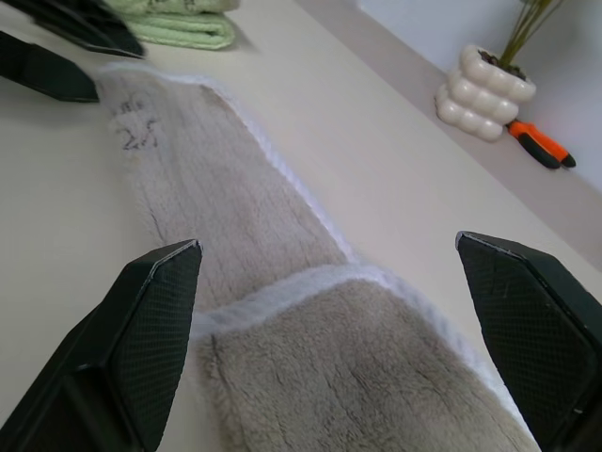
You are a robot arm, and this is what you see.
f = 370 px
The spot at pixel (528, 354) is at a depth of 7.1 cm.
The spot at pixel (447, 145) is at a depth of 41.0 cm.
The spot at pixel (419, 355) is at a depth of 16.5 cm.
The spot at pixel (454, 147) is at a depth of 41.5 cm.
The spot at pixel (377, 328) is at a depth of 17.3 cm.
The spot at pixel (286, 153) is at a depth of 27.7 cm.
